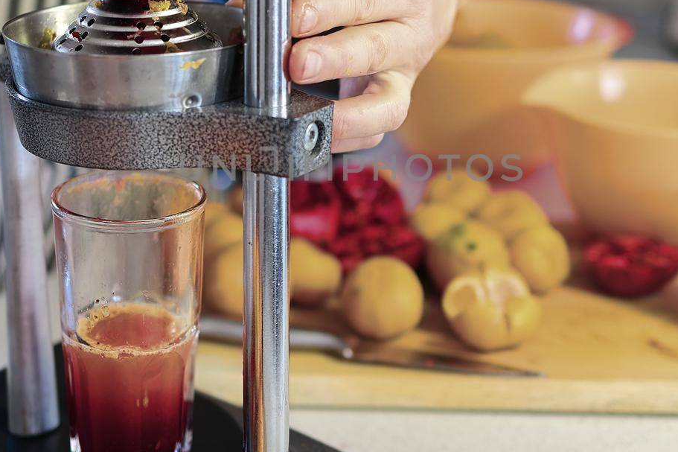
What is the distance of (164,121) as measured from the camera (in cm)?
51

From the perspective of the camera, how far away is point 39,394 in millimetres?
702

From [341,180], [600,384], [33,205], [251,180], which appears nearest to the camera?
[251,180]

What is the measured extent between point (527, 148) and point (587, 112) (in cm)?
8

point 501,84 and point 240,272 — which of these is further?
point 501,84

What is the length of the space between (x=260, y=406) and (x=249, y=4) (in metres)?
0.20

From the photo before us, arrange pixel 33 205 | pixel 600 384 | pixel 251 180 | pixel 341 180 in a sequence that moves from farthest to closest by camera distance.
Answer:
1. pixel 341 180
2. pixel 600 384
3. pixel 33 205
4. pixel 251 180

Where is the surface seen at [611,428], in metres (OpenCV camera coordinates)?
(0.18, 0.14, 0.81)

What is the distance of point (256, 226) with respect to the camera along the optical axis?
0.56 meters

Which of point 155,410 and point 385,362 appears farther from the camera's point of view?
point 385,362

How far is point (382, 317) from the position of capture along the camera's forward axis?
86 cm

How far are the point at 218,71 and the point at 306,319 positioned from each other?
0.42 m

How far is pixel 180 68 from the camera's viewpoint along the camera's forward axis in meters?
0.51

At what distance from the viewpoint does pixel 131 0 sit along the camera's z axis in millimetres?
525

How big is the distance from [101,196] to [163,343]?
0.09 m

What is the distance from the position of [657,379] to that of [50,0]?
63cm

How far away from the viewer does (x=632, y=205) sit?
39.1 inches

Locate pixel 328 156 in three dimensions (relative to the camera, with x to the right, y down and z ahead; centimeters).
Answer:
(0, -3, 55)

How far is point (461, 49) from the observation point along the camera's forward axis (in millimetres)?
1173

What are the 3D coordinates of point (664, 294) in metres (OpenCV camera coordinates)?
(0.27, 0.06, 0.96)

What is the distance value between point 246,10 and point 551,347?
0.44 metres

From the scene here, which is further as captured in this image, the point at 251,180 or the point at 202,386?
the point at 202,386

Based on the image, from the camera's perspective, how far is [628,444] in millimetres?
786
